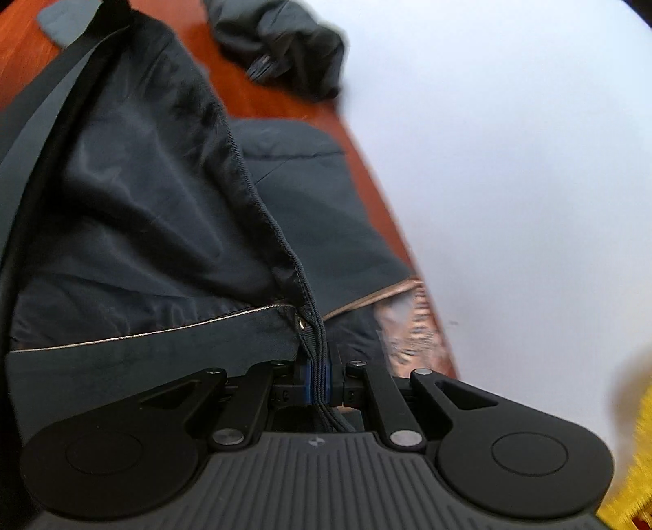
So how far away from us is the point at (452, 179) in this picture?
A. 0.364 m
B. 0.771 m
A.
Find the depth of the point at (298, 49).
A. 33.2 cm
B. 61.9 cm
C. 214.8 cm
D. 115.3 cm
A.
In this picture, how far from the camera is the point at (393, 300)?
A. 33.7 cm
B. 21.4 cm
A.
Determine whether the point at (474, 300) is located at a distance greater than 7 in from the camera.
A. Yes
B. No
A.
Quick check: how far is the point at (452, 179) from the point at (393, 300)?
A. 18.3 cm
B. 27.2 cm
A.
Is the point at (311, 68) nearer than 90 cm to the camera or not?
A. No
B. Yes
B.
